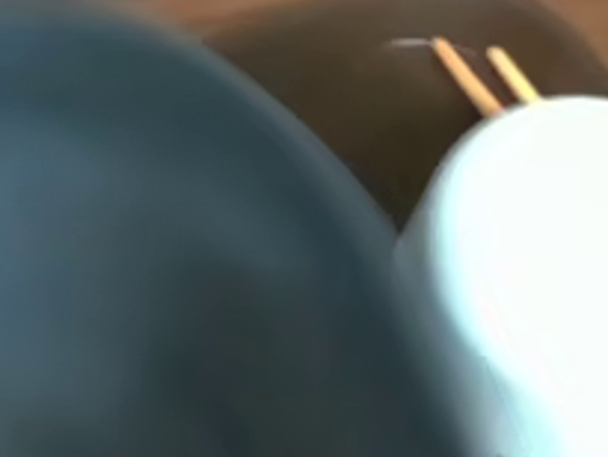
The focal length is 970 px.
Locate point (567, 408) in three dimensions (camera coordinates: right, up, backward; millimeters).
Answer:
(40, -27, -142)

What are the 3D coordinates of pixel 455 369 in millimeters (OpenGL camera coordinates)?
(24, -22, -150)

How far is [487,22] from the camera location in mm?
264

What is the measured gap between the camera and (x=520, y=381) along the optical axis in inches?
5.61

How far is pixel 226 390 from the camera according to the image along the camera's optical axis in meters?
0.12

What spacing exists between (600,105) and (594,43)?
12.8 centimetres

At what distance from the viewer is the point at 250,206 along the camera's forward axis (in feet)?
0.41

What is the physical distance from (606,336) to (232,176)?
2.37 inches

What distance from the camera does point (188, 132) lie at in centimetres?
12.3

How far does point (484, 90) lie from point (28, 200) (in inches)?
6.05

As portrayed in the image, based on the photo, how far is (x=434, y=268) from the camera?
149mm

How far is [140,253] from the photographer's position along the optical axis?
129 mm

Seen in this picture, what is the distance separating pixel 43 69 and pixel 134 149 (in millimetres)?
15

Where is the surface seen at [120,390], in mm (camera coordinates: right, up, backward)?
(-24, -21, -131)

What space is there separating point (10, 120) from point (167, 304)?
31 millimetres

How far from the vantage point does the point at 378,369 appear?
0.12 m

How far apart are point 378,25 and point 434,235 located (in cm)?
12.9

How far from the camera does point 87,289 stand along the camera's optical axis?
0.432ft
